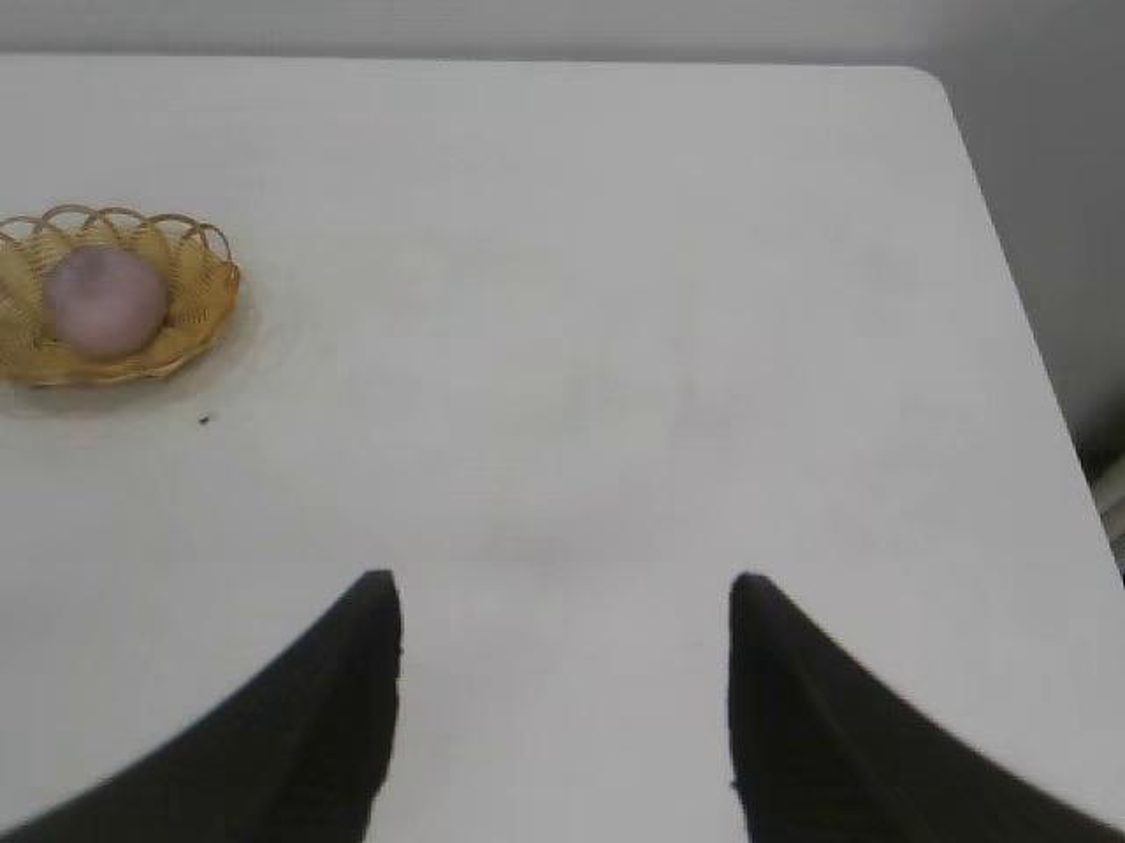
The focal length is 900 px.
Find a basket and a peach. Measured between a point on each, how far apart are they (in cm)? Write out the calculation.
Basket: pixel (199, 290), depth: about 52.9 cm
Peach: pixel (108, 297), depth: about 48.7 cm
Gap across the image: about 3.3 cm
Depth gap = 52.9 - 48.7 = 4.2 cm
Distance = sqrt(gap across the image^2 + depth gap^2) = sqrt(3.3^2 + 4.2^2) = 5.3 cm
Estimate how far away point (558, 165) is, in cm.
62.0
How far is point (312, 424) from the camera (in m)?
0.497
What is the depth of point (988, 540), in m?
0.461
